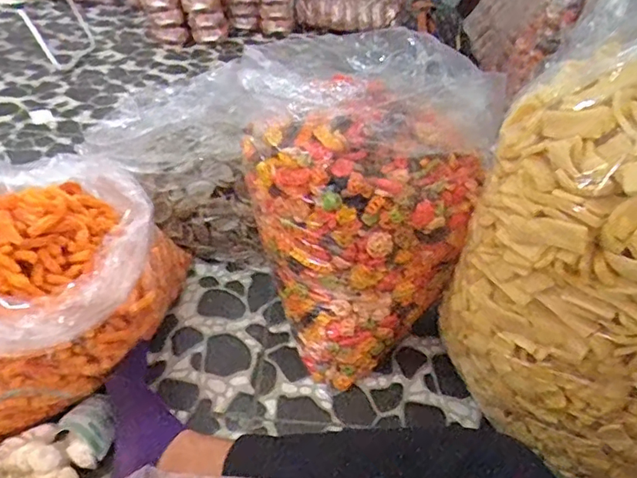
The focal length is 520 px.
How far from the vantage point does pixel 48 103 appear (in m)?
1.535

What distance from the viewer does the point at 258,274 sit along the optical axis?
106.9 cm

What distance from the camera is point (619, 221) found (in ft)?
1.611

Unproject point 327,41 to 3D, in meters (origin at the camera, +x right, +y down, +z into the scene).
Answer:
(0.033, -0.745, 1.970)

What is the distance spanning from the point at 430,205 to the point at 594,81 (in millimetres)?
257

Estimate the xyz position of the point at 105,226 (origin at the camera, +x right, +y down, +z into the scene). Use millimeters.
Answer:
(-327, -19, 801)

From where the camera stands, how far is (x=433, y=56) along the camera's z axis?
2.703 ft

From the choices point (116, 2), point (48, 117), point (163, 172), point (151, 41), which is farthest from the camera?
point (116, 2)

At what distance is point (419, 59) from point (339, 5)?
121.7cm

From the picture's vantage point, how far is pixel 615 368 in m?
0.578

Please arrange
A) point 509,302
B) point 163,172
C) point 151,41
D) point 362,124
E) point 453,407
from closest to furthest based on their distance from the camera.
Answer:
point 509,302 → point 362,124 → point 453,407 → point 163,172 → point 151,41

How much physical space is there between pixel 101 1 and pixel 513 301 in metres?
2.123

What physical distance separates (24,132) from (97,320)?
961 mm

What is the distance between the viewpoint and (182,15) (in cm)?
188.4

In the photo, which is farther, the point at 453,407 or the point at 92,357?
the point at 453,407

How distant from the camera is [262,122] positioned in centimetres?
76.0

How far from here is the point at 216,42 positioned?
185.5 cm

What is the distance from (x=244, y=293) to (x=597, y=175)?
69.3 cm

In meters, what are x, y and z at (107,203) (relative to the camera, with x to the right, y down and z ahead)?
(-0.334, -0.057, 0.828)

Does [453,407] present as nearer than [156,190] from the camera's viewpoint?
Yes

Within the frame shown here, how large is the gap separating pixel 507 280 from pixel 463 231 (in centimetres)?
17.2

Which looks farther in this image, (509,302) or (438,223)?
(438,223)

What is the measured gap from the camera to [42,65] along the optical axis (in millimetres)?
1708
